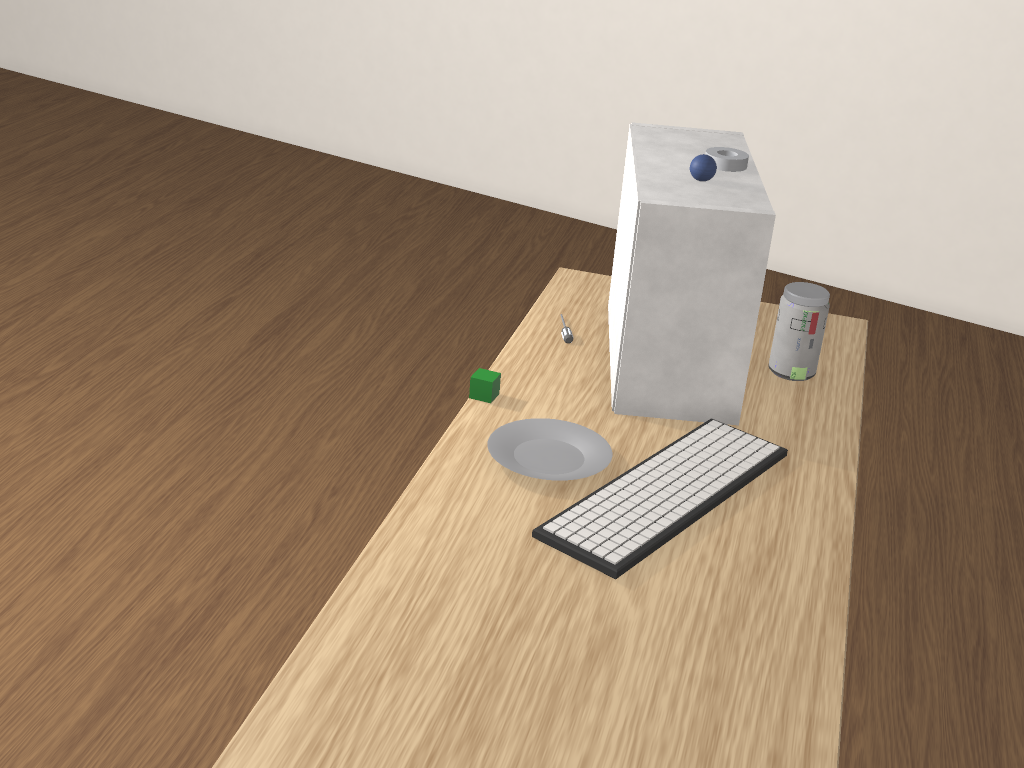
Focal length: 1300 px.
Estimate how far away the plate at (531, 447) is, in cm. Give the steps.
True size ≈ 17.5 cm
Endpoints: (487, 443), (611, 455)
Apparent size = √((611 − 487)² + (455 − 443)²) = 125 px
Depth = focal length × true size ÷ apparent size = 1300 × 17.5 ÷ 125 = 182.0 cm
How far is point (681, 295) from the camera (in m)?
1.868
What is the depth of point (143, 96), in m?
5.701
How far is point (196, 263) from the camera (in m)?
4.131
